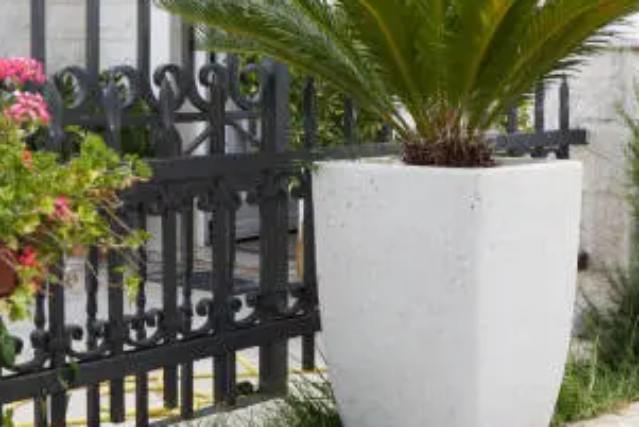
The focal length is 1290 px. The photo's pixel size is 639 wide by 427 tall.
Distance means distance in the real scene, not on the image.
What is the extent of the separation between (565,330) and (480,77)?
29.9 inches

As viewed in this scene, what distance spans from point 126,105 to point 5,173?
107cm

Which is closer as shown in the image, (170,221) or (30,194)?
(30,194)

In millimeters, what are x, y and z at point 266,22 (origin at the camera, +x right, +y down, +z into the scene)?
(-156, -562, 3773)

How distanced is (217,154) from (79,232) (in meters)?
1.22

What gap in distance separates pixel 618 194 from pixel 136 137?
269 centimetres

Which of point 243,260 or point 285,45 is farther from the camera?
point 243,260

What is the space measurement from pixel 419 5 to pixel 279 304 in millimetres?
1267

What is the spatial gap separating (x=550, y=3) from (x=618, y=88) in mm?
1830

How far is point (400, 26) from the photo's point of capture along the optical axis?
355cm

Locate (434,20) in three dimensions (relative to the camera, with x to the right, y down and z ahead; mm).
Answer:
(311, -523, 3474)

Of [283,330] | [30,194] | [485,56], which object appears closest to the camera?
[30,194]

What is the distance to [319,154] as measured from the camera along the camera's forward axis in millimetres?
4308

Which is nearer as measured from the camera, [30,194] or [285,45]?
[30,194]

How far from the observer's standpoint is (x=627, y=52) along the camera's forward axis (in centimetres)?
531

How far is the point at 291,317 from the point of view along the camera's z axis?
4393mm

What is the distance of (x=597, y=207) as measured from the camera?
5459 mm

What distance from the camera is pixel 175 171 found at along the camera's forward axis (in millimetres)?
3847

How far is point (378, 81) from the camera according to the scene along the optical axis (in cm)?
380

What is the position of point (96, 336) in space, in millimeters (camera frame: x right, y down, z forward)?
(-641, 353, 3739)

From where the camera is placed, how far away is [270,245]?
14.2 feet

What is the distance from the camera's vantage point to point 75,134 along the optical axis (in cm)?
373

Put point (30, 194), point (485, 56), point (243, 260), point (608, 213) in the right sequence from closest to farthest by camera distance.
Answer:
point (30, 194) → point (485, 56) → point (608, 213) → point (243, 260)
